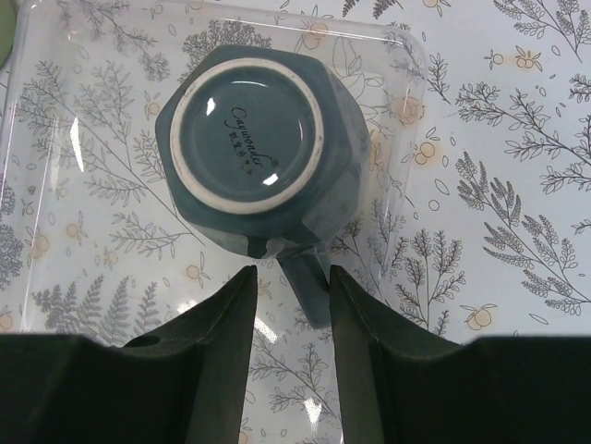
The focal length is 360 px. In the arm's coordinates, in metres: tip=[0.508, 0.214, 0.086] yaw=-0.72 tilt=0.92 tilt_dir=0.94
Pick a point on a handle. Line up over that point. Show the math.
Handle: pixel (307, 267)
Spot straight below the gripper: (292, 272)
Gap right in the picture ≈ 0.007 m
Gap up in the picture ≈ 0.003 m
Picture right, in the arm's axes = (cos(yaw), sin(yaw)) = (cos(-0.72), sin(-0.72)) = (0.752, -0.659)
Picture up, in the arm's axes = (-sin(yaw), cos(yaw)) = (0.659, 0.752)
Move = gap right · picture right + gap up · picture up = 0.007 · (0.752, -0.659) + 0.003 · (0.659, 0.752) = (0.007, -0.002) m
New position = tip + move = (0.508, 0.214) + (0.007, -0.002) = (0.515, 0.212) m
Length of the move = √(0.007² + (-0.002)²) = 0.007 m
Lined up before moving (within 0.02 m)? 0.007 < 0.02, so yes
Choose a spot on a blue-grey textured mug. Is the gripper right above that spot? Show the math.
Blue-grey textured mug: pixel (263, 136)
Spot straight below the gripper: (292, 272)
Gap right in the picture ≈ -0.002 m
Gap up in the picture ≈ 0.043 m
Picture right, in the arm's axes = (cos(yaw), sin(yaw)) = (cos(-0.72), sin(-0.72)) = (0.752, -0.659)
Picture up, in the arm's axes = (-sin(yaw), cos(yaw)) = (0.659, 0.752)
Move = gap right · picture right + gap up · picture up = -0.002 · (0.752, -0.659) + 0.043 · (0.659, 0.752) = (0.027, 0.034) m
New position = tip + move = (0.508, 0.214) + (0.027, 0.034) = (0.535, 0.248) m
Length of the move = √(0.027² + 0.034²) = 0.043 m
Lined up (within 0.02 m)? 0.043 ≥ 0.02, so no
